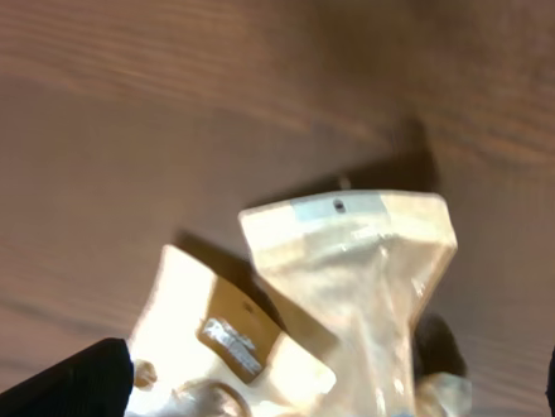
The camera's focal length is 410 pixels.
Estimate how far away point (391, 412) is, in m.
0.281
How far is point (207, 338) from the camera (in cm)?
32.3
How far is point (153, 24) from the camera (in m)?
0.322
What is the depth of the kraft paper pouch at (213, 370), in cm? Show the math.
Physical span ≈ 16.2 cm
Opposite edges: (129, 338), (314, 408)
Span in pixels = sqrt((314 - 129)^2 + (408 - 338)^2) = 198 px
Depth = focal length * physical span / span in pixels = 410 * 16.2 / 198 = 33.5 cm
